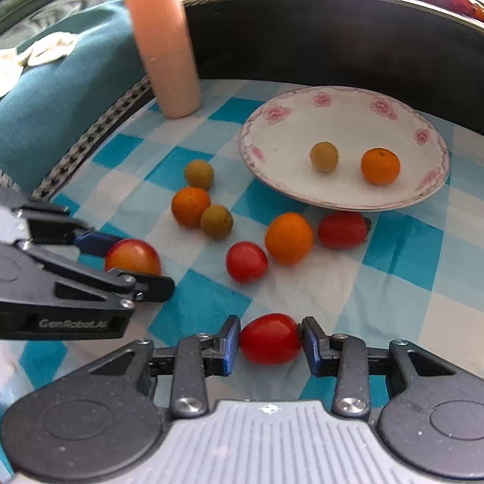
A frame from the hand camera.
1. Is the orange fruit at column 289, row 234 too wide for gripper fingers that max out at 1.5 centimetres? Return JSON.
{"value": true}
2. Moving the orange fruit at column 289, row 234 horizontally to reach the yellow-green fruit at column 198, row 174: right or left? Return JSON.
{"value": "left"}
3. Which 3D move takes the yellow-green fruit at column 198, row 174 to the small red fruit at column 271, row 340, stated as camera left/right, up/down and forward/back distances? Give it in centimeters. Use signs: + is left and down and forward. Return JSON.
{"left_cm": -6.2, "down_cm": 11.3, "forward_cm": -9.7}
